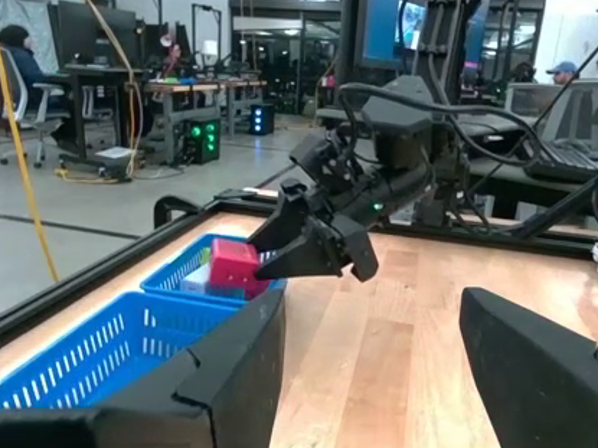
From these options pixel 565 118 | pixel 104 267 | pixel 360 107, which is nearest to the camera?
pixel 360 107

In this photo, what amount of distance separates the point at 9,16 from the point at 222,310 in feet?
15.514

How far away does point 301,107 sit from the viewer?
5.260 metres

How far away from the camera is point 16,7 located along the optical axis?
4068 millimetres

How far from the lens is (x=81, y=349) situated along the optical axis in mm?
358

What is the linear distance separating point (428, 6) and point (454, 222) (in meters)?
0.375

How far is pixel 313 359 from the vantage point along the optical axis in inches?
16.86

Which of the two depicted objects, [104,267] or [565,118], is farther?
[565,118]

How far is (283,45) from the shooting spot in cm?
507.4

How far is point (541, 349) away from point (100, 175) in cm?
429.6

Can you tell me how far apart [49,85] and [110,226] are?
1.855 meters

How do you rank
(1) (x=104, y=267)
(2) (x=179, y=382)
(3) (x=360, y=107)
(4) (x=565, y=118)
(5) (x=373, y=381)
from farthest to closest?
(4) (x=565, y=118), (1) (x=104, y=267), (3) (x=360, y=107), (5) (x=373, y=381), (2) (x=179, y=382)

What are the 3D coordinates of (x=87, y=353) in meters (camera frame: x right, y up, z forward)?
(-0.161, -0.099, 0.365)

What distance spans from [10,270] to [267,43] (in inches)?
143.65

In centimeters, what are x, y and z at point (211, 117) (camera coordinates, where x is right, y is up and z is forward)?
(-80.0, 98.0, 434.3)

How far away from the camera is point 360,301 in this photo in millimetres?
536

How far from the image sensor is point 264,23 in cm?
506.9

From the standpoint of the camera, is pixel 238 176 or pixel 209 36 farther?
pixel 209 36

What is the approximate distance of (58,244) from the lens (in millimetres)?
2607

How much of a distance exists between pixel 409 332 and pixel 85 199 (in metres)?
3.325

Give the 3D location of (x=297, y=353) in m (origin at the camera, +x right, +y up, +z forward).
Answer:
(-0.001, -0.121, 0.435)

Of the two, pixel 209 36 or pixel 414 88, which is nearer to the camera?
pixel 414 88

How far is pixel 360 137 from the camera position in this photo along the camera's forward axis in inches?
17.64
